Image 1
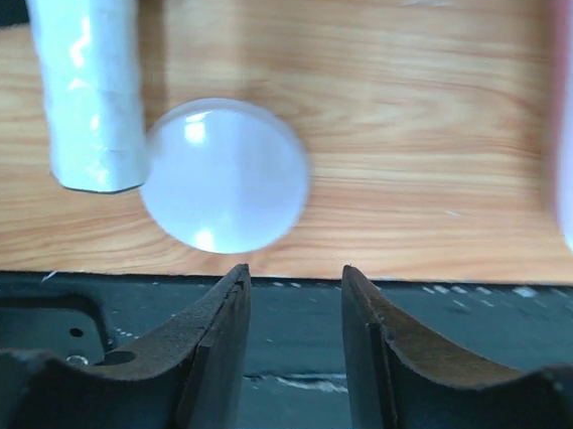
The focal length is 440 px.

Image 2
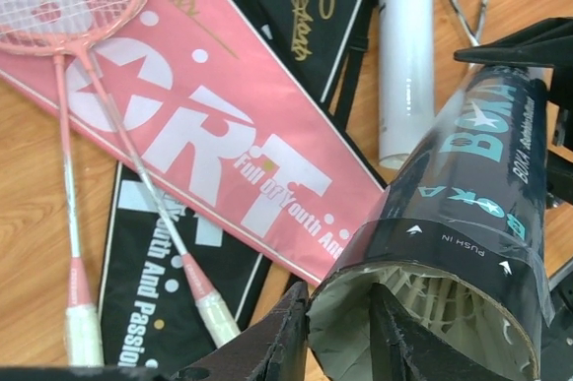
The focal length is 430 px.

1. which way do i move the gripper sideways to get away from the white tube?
left
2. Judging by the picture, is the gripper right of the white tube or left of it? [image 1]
right
